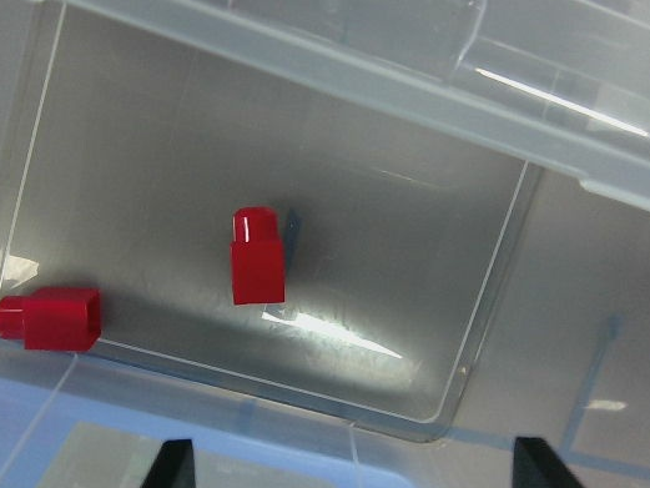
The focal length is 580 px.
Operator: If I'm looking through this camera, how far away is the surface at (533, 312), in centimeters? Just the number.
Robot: 40.6
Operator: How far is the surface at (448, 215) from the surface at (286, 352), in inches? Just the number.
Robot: 5.6
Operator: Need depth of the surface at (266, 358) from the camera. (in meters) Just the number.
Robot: 0.390
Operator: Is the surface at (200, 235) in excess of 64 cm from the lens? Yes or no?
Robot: No
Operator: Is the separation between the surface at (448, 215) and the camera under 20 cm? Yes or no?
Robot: No
